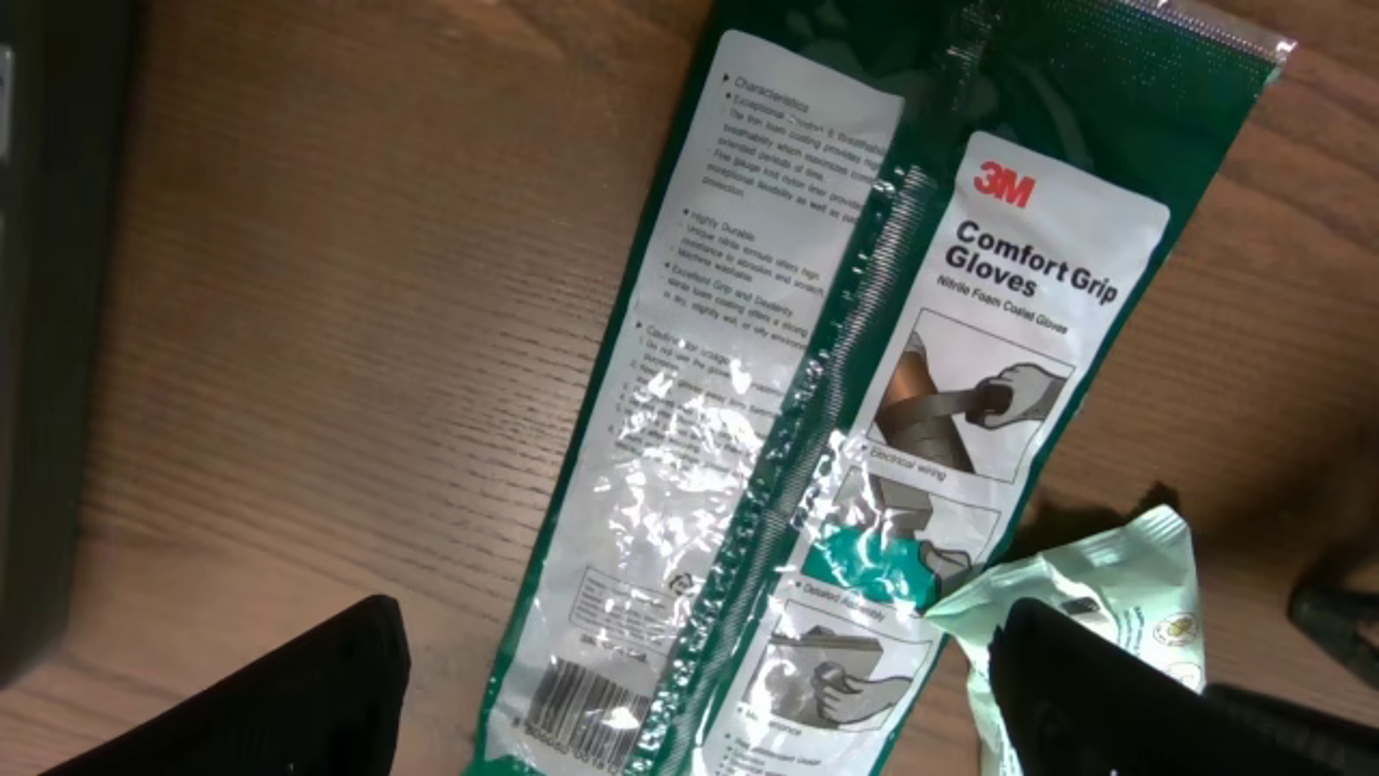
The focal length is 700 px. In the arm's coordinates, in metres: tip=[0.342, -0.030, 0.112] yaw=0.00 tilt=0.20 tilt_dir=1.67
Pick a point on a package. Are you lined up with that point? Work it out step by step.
Package: pixel (940, 162)
Going straight down, the gripper lands at: (699, 408)
Gap right in the image ≈ 0.063 m
Gap up in the image ≈ 0.069 m
Image right, in the arm's axes = (cos(yaw), sin(yaw)) = (cos(0.00), sin(0.00)) = (1.000, 0.000)
Image up, in the arm's axes = (-sin(yaw), cos(yaw)) = (0.000, 1.000)
Move = gap right * image right + gap up * image up = 0.063 * (1.000, 0.000) + 0.069 * (0.000, 1.000) = (0.063, 0.069) m
Goal = tip + move = (0.342, -0.030) + (0.063, 0.069) = (0.405, 0.039) m
Length of the move = sqrt(0.063^2 + 0.069^2) = 0.093 m
Lined up (within 0.02 m)? 0.093 >= 0.02, so no
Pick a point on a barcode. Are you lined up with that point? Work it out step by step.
Barcode: pixel (587, 714)
Going straight down, the gripper lands at: (699, 408)
Gap right in the image ≈ -0.036 m
Gap up in the image ≈ -0.111 m
Image right, in the arm's axes = (cos(yaw), sin(yaw)) = (cos(0.00), sin(0.00)) = (1.000, 0.000)
Image up, in the arm's axes = (-sin(yaw), cos(yaw)) = (0.000, 1.000)
Move = gap right * image right + gap up * image up = -0.036 * (1.000, 0.000) + (-0.111) * (0.000, 1.000) = (-0.036, -0.111) m
Goal = tip + move = (0.342, -0.030) + (-0.036, -0.111) = (0.306, -0.141) m
Length of the move = sqrt((-0.036)^2 + (-0.111)^2) = 0.117 m
Lined up (within 0.02 m)? 0.117 >= 0.02, so no
